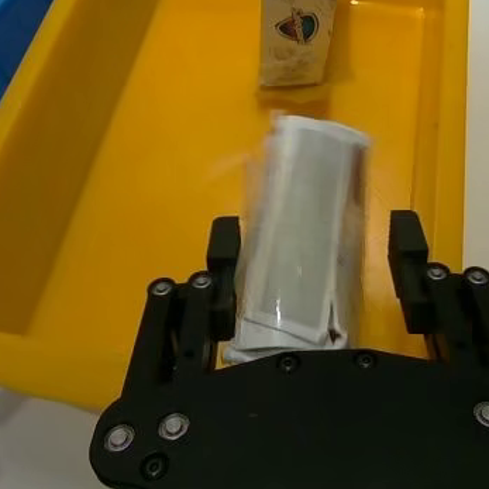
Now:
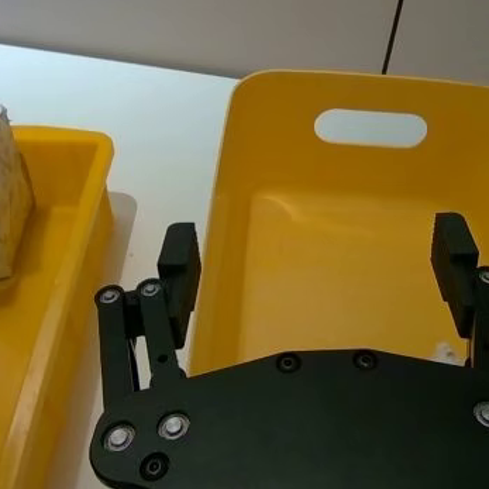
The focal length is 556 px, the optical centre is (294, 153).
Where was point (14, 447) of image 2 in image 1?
hidden
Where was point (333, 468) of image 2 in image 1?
on the gripper
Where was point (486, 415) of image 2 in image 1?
on the gripper
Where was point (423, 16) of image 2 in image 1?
out of view
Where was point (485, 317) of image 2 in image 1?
on the gripper
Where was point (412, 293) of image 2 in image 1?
out of view
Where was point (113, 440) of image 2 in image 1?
on the gripper
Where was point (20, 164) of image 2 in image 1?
out of view
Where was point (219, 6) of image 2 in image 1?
out of view
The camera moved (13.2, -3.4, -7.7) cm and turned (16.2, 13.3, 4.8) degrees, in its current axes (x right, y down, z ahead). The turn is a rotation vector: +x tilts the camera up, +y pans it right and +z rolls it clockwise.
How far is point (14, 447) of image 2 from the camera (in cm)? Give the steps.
Match in image 1: hidden, so can't triangulate
Depth ≈ 23.1 cm
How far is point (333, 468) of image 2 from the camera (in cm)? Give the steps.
Match in image 1: it moves with the camera, so can't triangulate
Depth ≈ 10.1 cm
